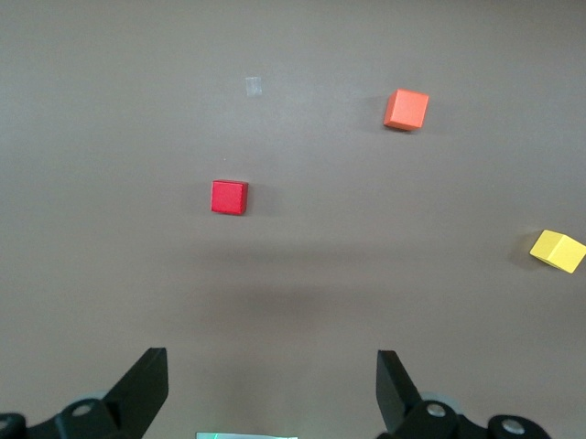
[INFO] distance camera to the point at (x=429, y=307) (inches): 25
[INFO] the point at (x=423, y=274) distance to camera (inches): 25
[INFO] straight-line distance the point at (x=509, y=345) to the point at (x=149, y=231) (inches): 27
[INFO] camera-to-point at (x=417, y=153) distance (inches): 23
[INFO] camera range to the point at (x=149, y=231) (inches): 24
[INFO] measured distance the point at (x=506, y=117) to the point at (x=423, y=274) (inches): 12
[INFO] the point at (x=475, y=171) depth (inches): 23
